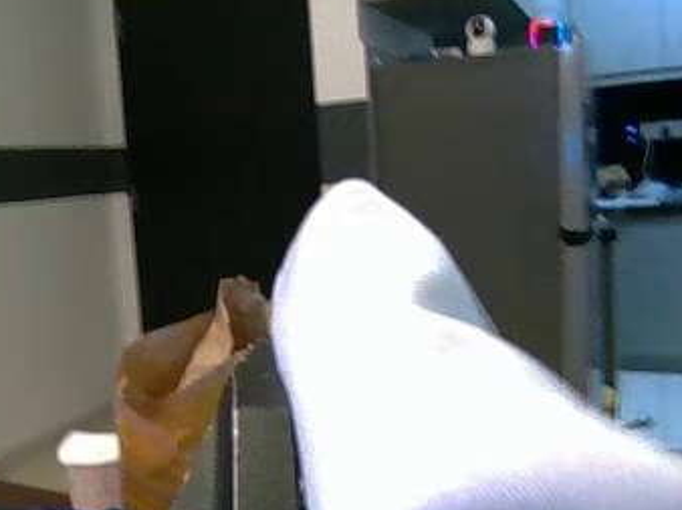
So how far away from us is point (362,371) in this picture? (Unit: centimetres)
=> 7.7
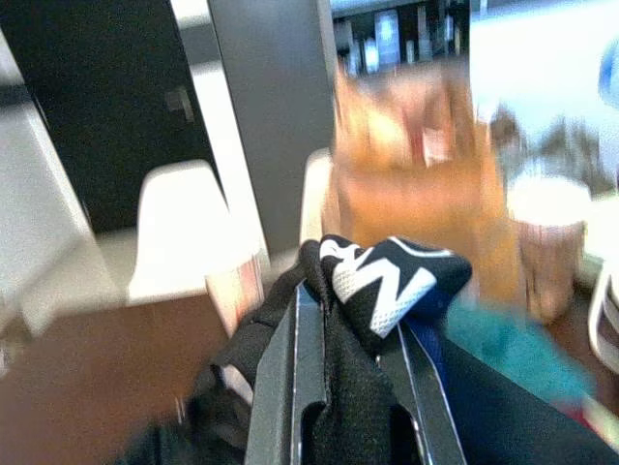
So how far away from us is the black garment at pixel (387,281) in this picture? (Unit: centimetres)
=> 7.9
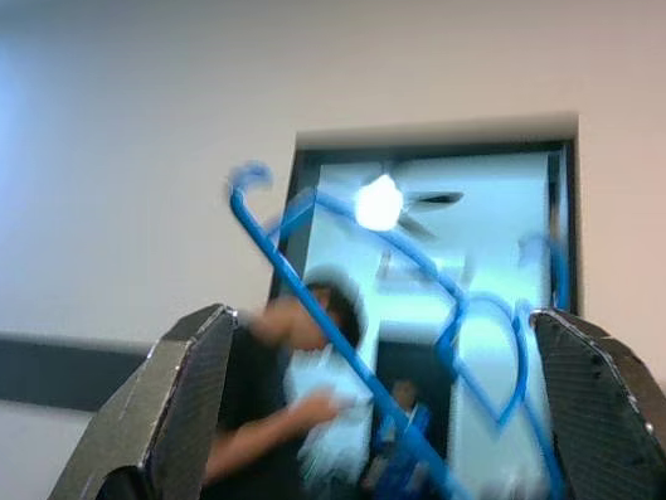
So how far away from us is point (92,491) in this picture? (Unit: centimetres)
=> 6.6
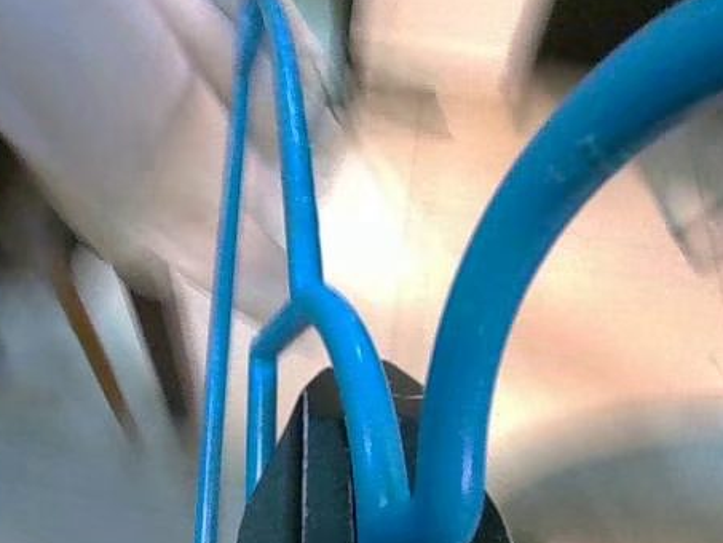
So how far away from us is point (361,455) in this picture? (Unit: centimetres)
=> 6.7
